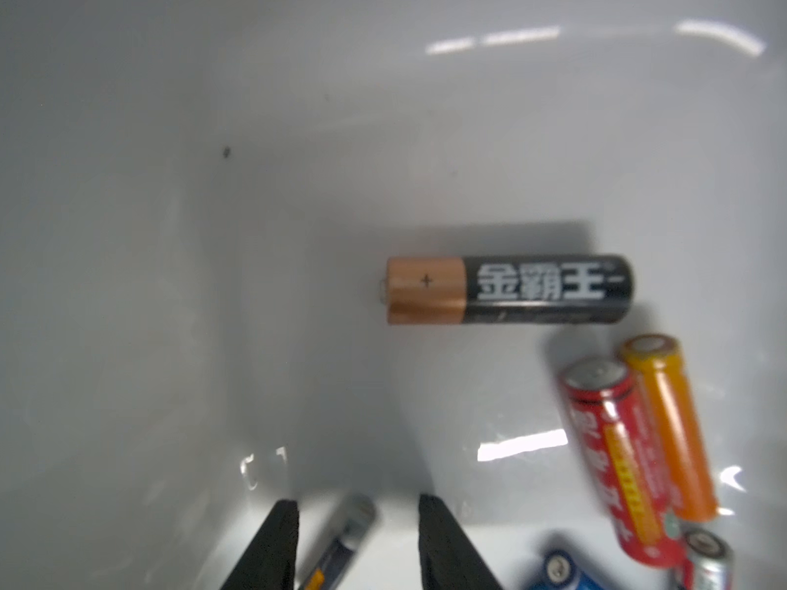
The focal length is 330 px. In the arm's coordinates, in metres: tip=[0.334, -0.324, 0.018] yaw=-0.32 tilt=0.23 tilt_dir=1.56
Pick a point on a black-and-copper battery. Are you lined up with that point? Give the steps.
Black-and-copper battery: pixel (562, 287)
Where the gripper would land: (358, 502)
Gap right in the picture ~ 0.041 m
Gap up in the picture ~ 0.061 m
Picture right, in the arm's axes = (cos(yaw), sin(yaw)) = (cos(-0.32), sin(-0.32)) = (0.949, -0.315)
Picture up, in the arm's axes = (-sin(yaw), cos(yaw)) = (0.315, 0.949)
Move = gap right * picture right + gap up * picture up = 0.041 * (0.949, -0.315) + 0.061 * (0.315, 0.949) = (0.058, 0.045) m
New position = tip + move = (0.334, -0.324) + (0.058, 0.045) = (0.392, -0.279) m
Length of the move = sqrt(0.058**2 + 0.045**2) = 0.073 m
Lined up (within 0.02 m)? 0.073 >= 0.02, so no
